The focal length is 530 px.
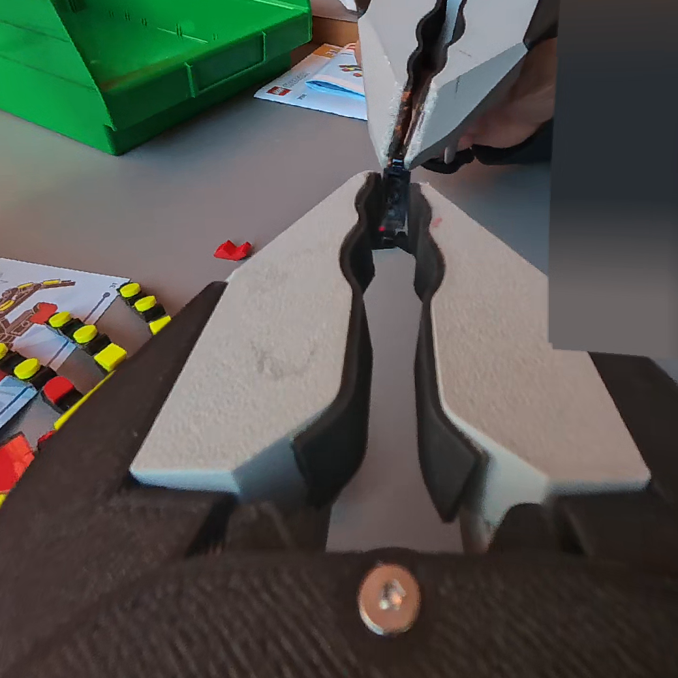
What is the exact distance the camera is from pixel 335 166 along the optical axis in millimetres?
331

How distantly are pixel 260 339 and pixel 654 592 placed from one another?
0.06 meters

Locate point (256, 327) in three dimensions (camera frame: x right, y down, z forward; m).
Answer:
(-0.013, -0.003, 0.089)

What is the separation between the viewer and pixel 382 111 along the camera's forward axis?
0.15 metres

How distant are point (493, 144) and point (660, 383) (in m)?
0.23

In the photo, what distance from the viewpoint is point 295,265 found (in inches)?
3.90

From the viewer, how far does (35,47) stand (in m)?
0.29

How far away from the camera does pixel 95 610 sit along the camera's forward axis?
58mm

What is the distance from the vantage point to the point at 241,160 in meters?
0.34

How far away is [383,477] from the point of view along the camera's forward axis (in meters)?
0.20

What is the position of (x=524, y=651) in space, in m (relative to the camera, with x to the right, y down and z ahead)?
(0.017, 0.027, 0.052)

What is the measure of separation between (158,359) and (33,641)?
36 mm

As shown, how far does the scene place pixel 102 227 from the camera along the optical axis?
0.29 m

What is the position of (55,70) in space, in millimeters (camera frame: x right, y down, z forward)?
(-163, -156, 296)

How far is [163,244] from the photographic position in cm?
28.2

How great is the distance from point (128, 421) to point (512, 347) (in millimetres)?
56
